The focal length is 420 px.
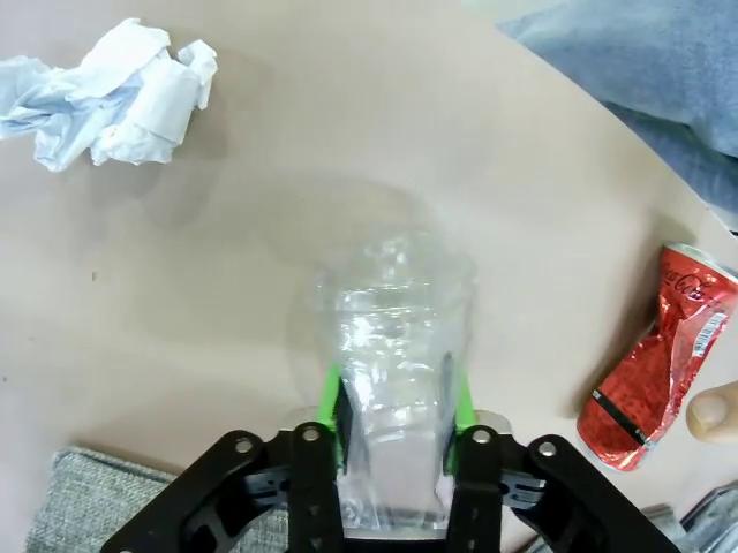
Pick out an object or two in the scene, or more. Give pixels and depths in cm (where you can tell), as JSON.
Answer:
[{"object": "paper wad", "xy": [110, 93], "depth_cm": 10.1}, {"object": "clear bottle", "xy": [392, 334]}, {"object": "dented red can", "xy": [657, 347], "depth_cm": 17.5}]

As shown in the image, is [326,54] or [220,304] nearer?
[326,54]

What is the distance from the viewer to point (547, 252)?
17.5 centimetres

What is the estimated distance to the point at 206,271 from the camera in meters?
0.15

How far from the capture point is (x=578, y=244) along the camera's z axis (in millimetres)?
176

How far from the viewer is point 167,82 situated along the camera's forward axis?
101 millimetres

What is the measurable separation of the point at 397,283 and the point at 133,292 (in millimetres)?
106

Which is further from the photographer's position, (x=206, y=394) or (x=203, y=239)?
(x=206, y=394)

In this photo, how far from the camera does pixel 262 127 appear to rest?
134 millimetres

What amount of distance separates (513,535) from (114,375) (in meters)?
0.30

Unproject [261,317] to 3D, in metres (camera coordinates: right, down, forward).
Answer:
(-0.045, 0.014, 0.164)

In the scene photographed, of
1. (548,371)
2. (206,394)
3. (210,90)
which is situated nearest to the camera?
(210,90)

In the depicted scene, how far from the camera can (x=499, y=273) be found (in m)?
0.17

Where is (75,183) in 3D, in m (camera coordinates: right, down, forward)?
(-0.113, -0.037, 0.127)

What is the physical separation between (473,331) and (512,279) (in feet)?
0.10

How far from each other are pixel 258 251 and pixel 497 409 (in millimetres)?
146

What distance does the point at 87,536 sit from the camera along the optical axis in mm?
135

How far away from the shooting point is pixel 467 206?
0.16 meters
